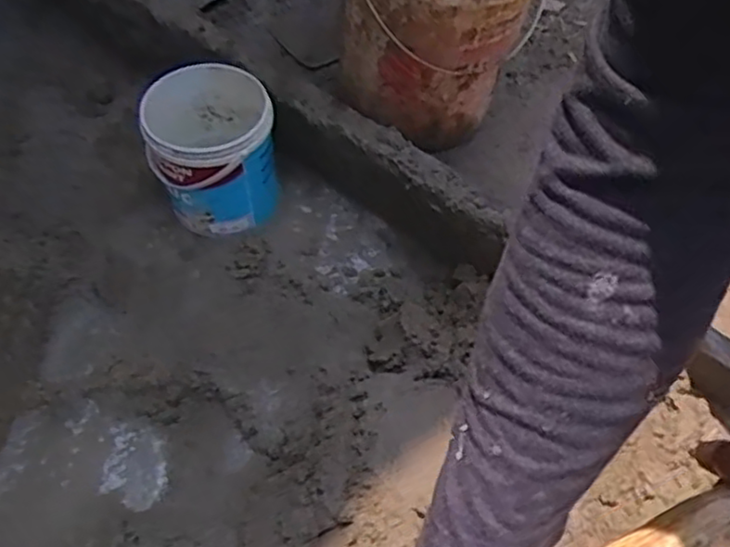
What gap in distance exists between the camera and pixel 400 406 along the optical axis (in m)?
0.86

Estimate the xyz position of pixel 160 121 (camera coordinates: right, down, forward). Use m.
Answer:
(-0.300, -0.222, 1.027)

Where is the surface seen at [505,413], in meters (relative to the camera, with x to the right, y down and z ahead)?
(0.067, 0.066, 0.328)

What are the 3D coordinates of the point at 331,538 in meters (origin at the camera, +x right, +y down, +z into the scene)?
(-0.037, 0.294, 0.776)

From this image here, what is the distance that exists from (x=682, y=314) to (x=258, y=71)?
88.6cm

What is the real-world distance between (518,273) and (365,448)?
55.4cm

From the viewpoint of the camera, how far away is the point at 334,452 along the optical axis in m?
0.83

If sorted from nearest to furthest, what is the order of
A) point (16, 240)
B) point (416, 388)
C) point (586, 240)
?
point (586, 240) < point (416, 388) < point (16, 240)

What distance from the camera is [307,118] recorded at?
1.04 meters

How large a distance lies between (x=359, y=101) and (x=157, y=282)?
0.41 metres

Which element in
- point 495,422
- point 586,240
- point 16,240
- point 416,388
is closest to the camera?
point 586,240

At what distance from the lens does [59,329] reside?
968mm

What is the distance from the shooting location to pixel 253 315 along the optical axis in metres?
1.01

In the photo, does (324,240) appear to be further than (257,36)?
No

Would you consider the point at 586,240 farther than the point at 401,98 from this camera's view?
No

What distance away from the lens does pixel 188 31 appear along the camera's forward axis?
109.2cm

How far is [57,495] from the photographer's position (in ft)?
2.84

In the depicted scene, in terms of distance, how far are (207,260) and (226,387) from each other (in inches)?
8.41

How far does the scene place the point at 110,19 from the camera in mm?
1234

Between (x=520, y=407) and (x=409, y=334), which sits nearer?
(x=520, y=407)

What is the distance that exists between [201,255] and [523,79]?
26.58 inches

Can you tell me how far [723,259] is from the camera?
1.001 feet

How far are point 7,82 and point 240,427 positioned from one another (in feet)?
2.58
